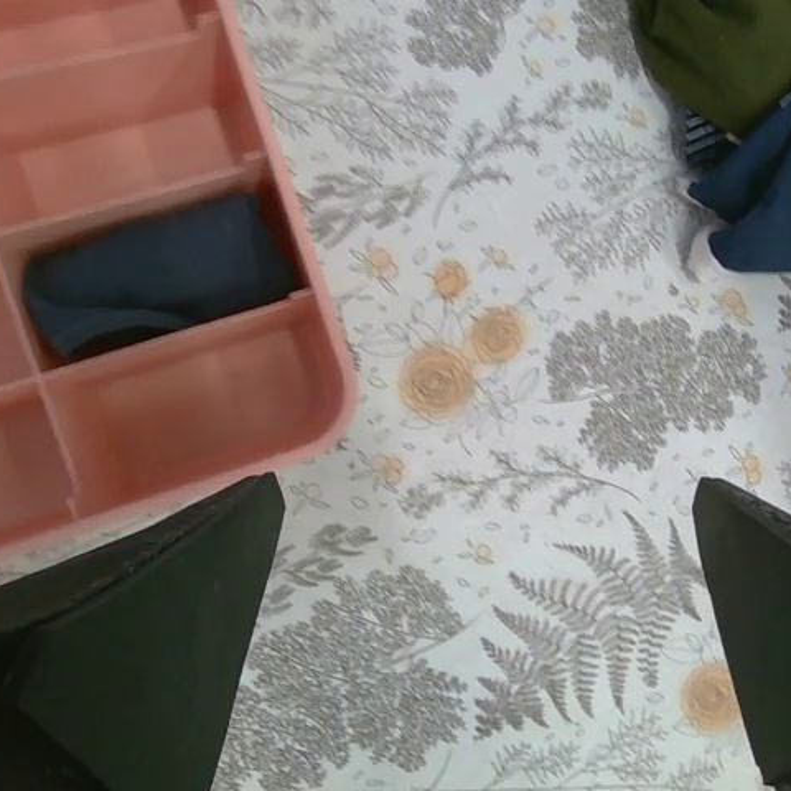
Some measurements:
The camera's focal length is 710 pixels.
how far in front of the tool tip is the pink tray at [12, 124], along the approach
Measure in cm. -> 21.6 cm
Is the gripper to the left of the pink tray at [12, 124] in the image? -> no
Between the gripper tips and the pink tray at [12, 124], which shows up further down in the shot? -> the gripper tips
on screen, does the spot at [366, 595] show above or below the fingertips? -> below
